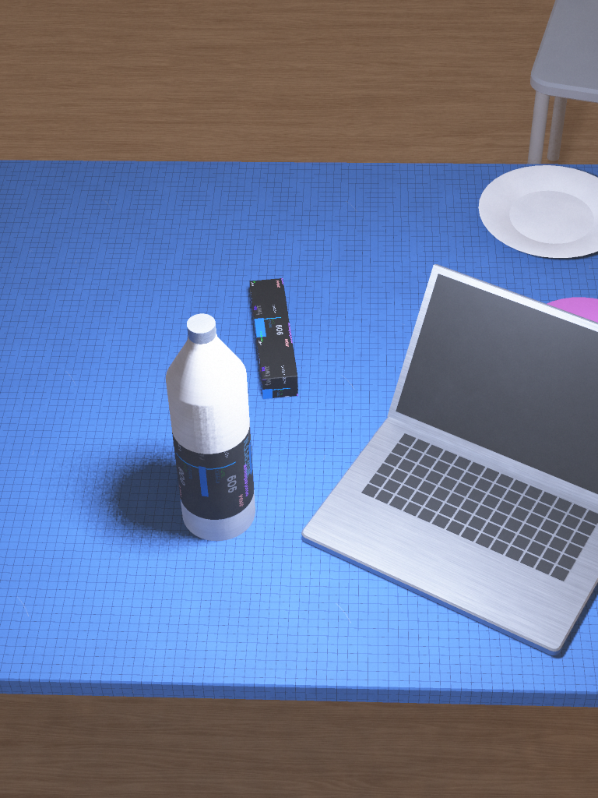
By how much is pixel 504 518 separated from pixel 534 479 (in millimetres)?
74

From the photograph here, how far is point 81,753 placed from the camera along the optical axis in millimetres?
2264

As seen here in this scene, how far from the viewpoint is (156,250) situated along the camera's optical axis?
2052 mm

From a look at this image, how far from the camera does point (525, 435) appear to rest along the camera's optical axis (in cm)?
172.3

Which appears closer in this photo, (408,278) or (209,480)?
(209,480)

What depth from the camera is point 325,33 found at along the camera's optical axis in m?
3.71

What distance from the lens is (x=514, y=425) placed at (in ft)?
5.67

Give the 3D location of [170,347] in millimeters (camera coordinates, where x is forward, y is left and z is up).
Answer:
(1911, 172, 69)

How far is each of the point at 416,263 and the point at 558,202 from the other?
25.3cm

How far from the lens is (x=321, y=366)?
6.172 ft

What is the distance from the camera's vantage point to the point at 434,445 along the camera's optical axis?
69.48 inches

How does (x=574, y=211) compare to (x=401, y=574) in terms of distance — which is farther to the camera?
(x=574, y=211)

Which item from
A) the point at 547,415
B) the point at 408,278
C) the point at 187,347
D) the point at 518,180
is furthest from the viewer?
the point at 518,180

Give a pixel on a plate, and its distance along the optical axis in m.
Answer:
[543, 210], 2.091 m

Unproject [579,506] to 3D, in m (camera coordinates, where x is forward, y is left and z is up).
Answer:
(1.692, -0.334, -0.127)

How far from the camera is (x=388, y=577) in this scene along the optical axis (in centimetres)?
163.1

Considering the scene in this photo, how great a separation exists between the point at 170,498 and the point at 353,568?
24.5 centimetres

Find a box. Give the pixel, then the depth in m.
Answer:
(273, 339), 1.865 m

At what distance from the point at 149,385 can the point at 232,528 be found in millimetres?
282
